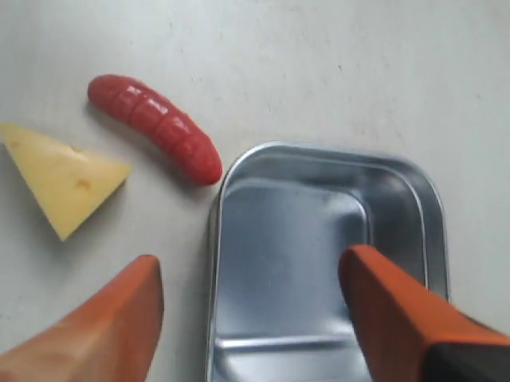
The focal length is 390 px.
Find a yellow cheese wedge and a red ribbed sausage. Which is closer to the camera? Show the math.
Yellow cheese wedge: pixel (59, 174), depth ≈ 20.2 cm
Red ribbed sausage: pixel (155, 127), depth ≈ 23.4 cm
Comparison: 20.2 < 23.4
Closer to the camera: yellow cheese wedge
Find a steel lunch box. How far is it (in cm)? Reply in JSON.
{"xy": [297, 231], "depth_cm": 27.9}
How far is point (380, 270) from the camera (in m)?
0.100
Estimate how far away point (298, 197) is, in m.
0.283
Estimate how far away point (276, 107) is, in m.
0.293
